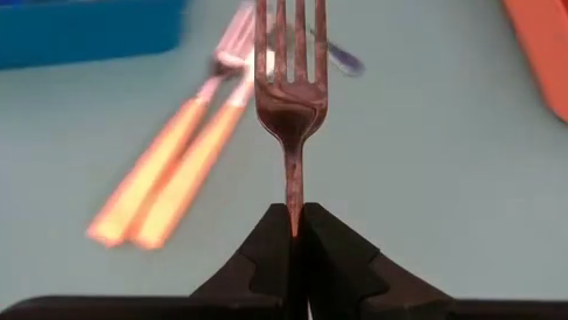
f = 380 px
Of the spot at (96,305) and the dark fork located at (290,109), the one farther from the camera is the dark fork located at (290,109).
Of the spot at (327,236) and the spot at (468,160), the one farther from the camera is the spot at (468,160).
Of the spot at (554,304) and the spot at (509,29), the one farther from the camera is the spot at (509,29).
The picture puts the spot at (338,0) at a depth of 32.8 cm.
